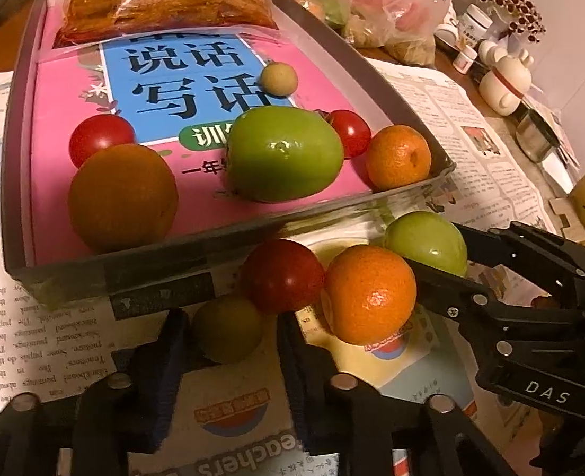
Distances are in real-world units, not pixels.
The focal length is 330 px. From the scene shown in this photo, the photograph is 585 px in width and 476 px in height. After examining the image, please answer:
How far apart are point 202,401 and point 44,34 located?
0.277 meters

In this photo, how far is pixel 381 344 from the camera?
15.2cm

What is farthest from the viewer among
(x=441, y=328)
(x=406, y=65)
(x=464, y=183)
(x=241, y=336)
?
(x=406, y=65)

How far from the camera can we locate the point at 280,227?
4.94 inches

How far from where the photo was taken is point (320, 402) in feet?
0.246

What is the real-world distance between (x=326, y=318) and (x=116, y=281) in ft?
0.283

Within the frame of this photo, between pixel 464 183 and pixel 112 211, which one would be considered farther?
pixel 464 183

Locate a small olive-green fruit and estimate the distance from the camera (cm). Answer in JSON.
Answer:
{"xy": [228, 329], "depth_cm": 10.9}

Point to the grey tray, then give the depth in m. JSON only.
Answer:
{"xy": [158, 259], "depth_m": 0.103}

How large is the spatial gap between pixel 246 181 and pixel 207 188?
2.6cm

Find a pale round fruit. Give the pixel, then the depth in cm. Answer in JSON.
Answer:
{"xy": [278, 79], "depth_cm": 18.6}

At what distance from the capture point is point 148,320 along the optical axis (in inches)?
4.64

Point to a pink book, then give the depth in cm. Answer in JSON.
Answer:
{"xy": [68, 94], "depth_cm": 14.5}

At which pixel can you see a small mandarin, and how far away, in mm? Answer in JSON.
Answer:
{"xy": [397, 156], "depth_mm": 160}

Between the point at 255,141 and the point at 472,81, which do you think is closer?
the point at 255,141

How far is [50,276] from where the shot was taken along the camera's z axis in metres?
0.079

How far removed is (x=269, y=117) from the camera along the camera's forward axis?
0.126 meters

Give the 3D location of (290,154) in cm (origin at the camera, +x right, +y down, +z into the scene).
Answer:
(0.0, -3.3, 12.6)

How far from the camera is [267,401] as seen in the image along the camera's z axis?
12.1cm

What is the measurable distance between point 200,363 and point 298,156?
90 millimetres

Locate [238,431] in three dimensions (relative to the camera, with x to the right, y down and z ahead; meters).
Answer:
(-0.018, 0.075, 0.110)

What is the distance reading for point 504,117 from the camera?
0.420m
